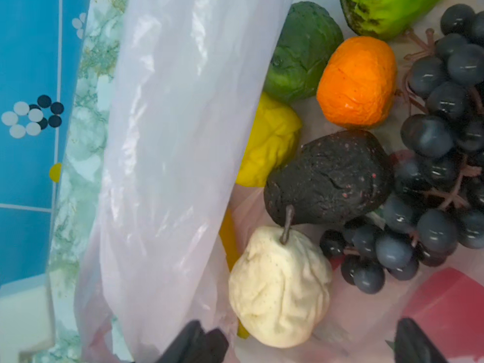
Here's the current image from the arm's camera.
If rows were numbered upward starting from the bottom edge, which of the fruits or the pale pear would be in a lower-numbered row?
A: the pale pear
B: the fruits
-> A
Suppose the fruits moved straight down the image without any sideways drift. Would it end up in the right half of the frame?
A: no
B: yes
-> B
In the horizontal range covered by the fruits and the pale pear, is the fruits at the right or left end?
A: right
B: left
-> A
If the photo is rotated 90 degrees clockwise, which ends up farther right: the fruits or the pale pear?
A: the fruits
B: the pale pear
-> A
